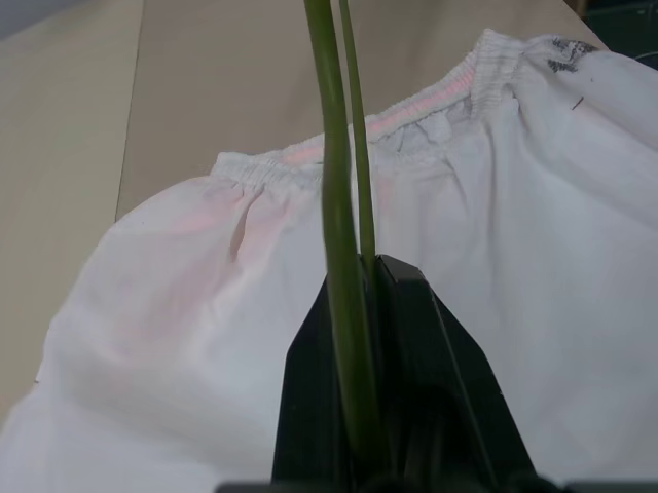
**Question:** I'd like to know which is nearer the camera: the gathered waistband at (x=411, y=114) or the spot at (x=572, y=312).
(1) the gathered waistband at (x=411, y=114) (2) the spot at (x=572, y=312)
**Answer:** (2) the spot at (x=572, y=312)

**Question:** the depth at the spot at (x=632, y=466)?
(1) 0.22 meters (2) 0.15 meters
**Answer:** (2) 0.15 meters

**Question:** what is distance of the spot at (x=172, y=348) to the camera
(1) 0.23 meters (2) 0.14 meters
**Answer:** (1) 0.23 meters

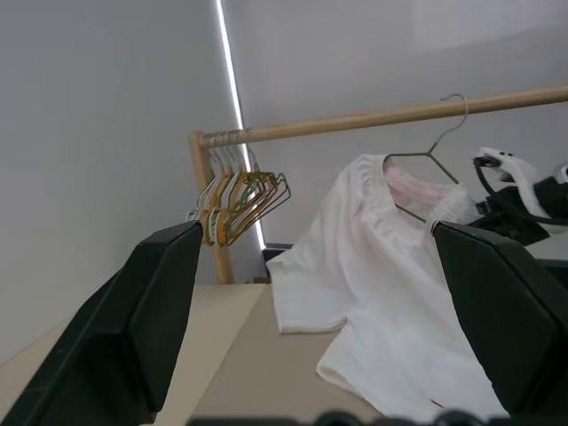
**Question:** I'd like to know which is nearer the camera: the wooden rail at (x=374, y=118) or the spot at (x=400, y=341).
(1) the spot at (x=400, y=341) (2) the wooden rail at (x=374, y=118)
**Answer:** (1) the spot at (x=400, y=341)

**Question:** the depth at the spot at (x=407, y=216)?
(1) 0.51 meters (2) 0.29 meters
**Answer:** (1) 0.51 meters

**Question:** what is distance of the shorts at (x=381, y=257) to the camera
(1) 0.52 meters (2) 0.89 meters
**Answer:** (1) 0.52 meters

